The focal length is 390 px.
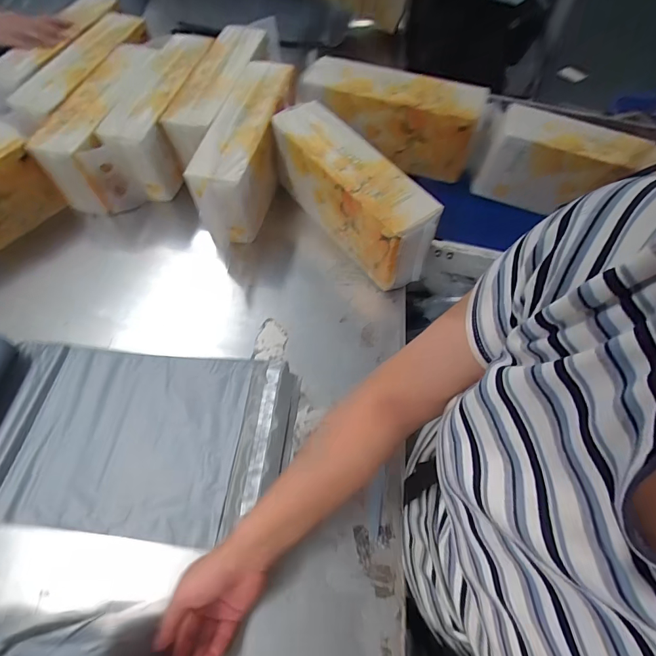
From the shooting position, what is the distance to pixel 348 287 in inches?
24.46

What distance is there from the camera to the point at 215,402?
0.54 meters

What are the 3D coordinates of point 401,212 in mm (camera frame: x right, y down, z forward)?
(96, -152, 514)

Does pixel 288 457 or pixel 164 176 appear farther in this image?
pixel 164 176

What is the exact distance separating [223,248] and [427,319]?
0.37m

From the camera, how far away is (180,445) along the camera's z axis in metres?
0.51

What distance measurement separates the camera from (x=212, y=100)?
657mm

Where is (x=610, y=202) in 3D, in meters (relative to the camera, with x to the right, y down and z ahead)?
(0.151, -0.067, 0.210)

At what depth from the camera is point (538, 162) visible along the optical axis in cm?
61.5

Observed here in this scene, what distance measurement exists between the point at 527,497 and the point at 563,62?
6.524 feet

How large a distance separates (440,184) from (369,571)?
2.039 ft

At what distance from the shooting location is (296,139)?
59.3 cm

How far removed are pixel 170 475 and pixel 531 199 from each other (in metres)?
0.70

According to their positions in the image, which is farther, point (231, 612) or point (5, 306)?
point (5, 306)

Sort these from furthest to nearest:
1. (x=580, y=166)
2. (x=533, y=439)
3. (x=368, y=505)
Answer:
1. (x=580, y=166)
2. (x=368, y=505)
3. (x=533, y=439)

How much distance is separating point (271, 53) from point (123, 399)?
2.523ft

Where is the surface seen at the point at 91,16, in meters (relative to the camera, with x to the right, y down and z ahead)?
(-0.474, -0.625, 0.784)

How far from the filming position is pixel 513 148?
0.59 m

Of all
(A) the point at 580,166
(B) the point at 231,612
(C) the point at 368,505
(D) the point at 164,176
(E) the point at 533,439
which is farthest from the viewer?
(D) the point at 164,176

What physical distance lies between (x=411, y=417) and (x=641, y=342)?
0.22 meters

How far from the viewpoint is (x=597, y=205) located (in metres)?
0.21

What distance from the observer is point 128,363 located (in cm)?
56.0
